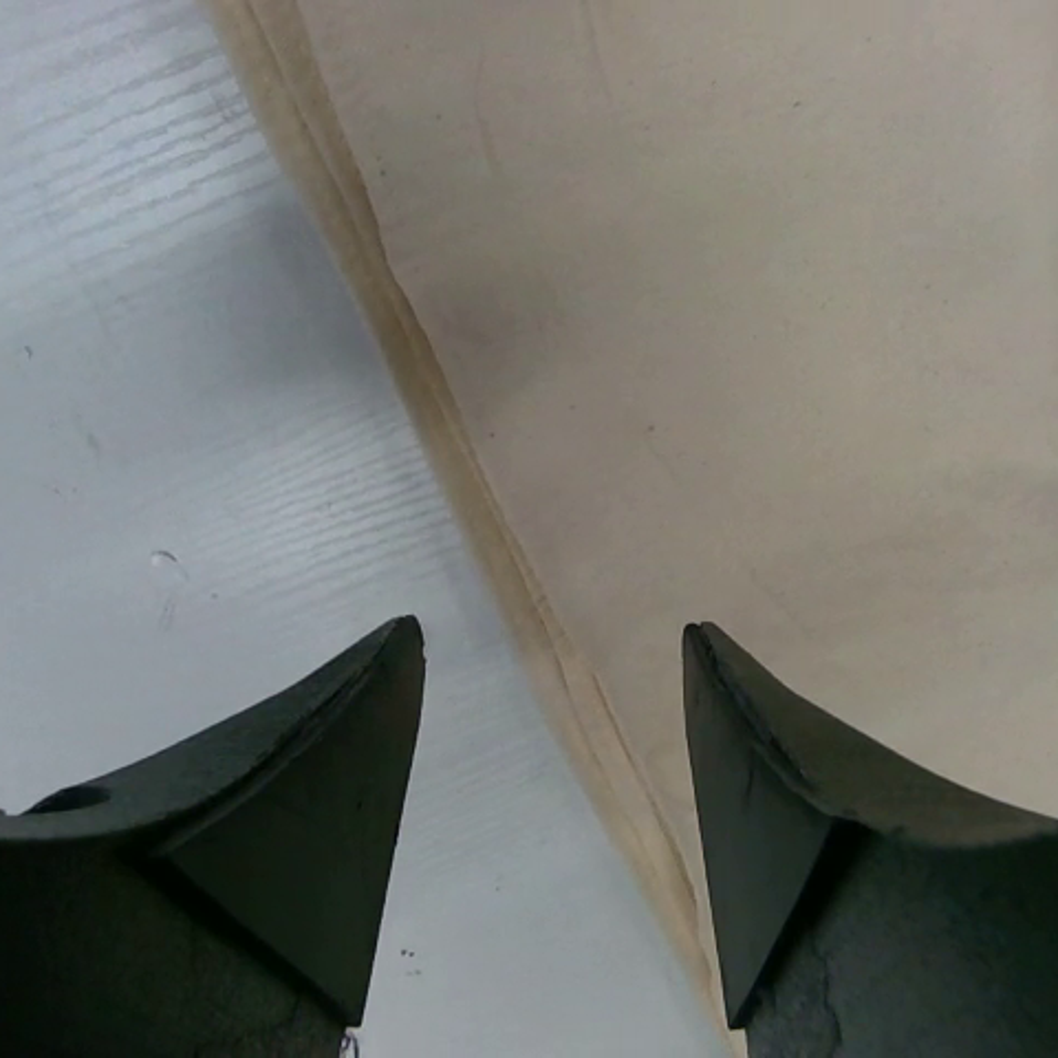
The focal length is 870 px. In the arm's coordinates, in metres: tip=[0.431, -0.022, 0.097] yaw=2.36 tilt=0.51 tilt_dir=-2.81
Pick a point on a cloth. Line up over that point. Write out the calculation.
Cloth: pixel (816, 329)
Where the gripper would land: (494, 478)
Gap right in the picture: about 0.085 m
Gap up in the picture: about 0.034 m
Picture right, in the arm's axes = (cos(yaw), sin(yaw)) = (cos(2.36), sin(2.36)) = (-0.710, 0.704)
Picture up, in the arm's axes = (-sin(yaw), cos(yaw)) = (-0.704, -0.710)
Move = gap right * picture right + gap up * picture up = 0.085 * (-0.710, 0.704) + 0.034 * (-0.704, -0.710) = (-0.084, 0.036) m
New position = tip + move = (0.431, -0.022) + (-0.084, 0.036) = (0.347, 0.014) m
Length of the move = sqrt((-0.084)^2 + 0.036^2) = 0.091 m
Lined up before moving (within 0.02 m)? 0.091 >= 0.02, so no
